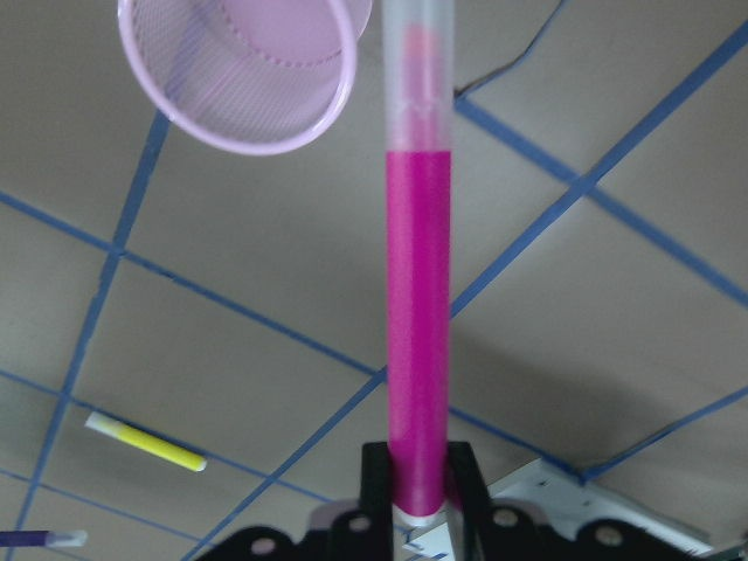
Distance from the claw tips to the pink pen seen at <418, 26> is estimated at 12 centimetres.
